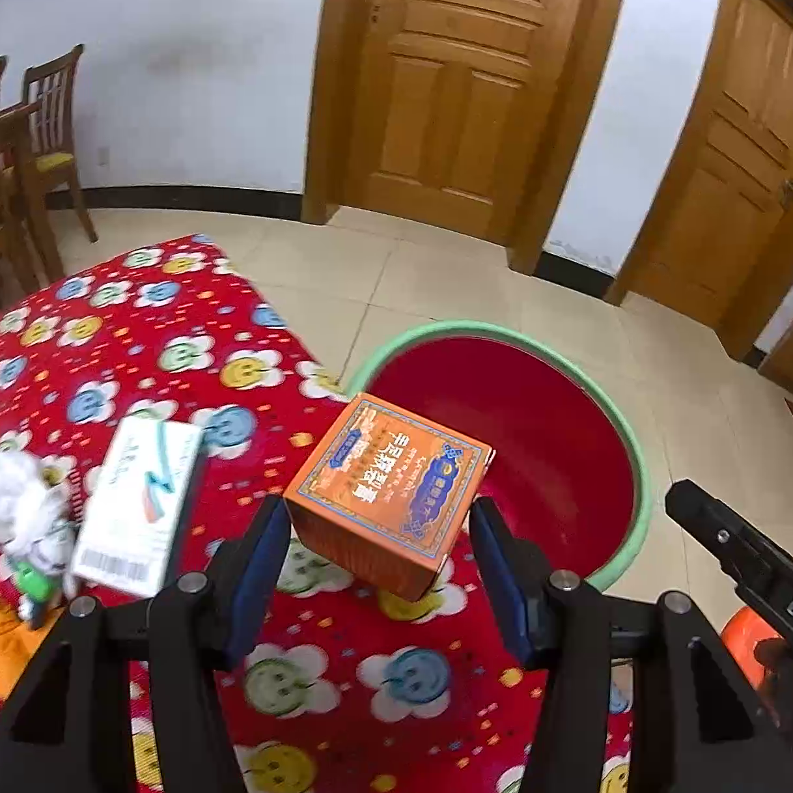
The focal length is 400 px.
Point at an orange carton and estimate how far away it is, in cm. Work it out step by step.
Pixel: (383, 495)
Edges: (308, 459), (459, 528)
Size in the image = sqrt((459 - 308)^2 + (528 - 459)^2) = 166 px
True size ≈ 4.7 cm
Depth = focal length * true size / size in the image = 400 * 4.7 / 166 = 11.3 cm
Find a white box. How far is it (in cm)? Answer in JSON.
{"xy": [126, 539], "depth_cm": 14.3}
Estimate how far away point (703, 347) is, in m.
1.474
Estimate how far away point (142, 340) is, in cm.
24.8
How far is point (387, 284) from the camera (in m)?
1.326
